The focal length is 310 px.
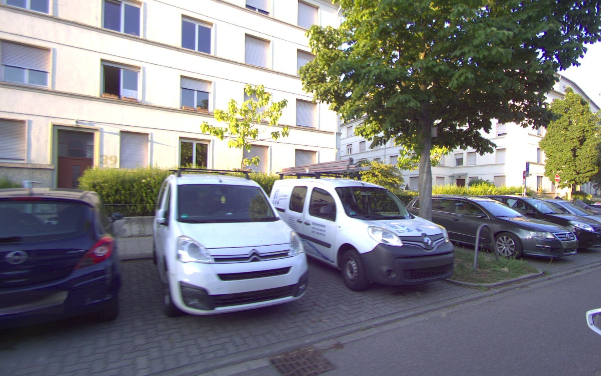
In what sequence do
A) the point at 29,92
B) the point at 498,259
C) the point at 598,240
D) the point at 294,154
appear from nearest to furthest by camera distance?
the point at 498,259 < the point at 598,240 < the point at 29,92 < the point at 294,154

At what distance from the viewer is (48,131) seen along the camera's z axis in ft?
42.8

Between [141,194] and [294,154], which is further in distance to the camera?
[294,154]

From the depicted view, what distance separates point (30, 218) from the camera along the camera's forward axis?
4553mm

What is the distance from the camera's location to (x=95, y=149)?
1391 cm

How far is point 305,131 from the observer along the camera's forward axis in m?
19.5

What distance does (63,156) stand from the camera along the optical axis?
44.6ft

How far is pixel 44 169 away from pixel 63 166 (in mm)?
717

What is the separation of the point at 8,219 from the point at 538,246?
31.5ft

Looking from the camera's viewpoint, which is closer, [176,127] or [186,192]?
[186,192]

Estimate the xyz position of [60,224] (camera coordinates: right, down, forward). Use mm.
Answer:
(-2706, 369, 3445)

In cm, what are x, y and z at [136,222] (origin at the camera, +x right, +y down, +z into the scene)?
(-462, 85, 853)

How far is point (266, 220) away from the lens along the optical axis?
4.38 meters

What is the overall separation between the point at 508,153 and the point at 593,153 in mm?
11040

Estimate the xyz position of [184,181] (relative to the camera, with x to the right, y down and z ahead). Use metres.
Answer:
(-1.84, -0.14, 4.78)

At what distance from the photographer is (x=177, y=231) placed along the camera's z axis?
366 centimetres

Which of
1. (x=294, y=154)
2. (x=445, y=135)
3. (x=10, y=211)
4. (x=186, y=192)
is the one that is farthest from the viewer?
(x=294, y=154)

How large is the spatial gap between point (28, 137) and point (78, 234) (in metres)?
13.3

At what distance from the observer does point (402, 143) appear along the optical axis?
10.4 m

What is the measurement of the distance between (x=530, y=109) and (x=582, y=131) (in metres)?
28.9

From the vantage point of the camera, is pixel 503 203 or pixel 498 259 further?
pixel 503 203

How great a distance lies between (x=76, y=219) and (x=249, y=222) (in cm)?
222

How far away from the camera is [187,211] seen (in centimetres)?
523
